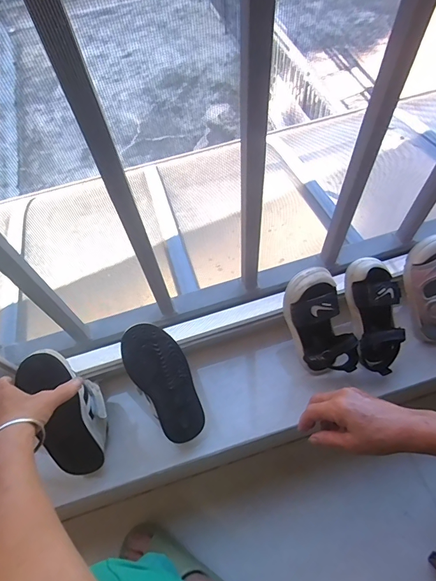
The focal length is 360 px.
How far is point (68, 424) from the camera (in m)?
0.472
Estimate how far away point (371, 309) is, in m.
0.512
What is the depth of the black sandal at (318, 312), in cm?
54.0
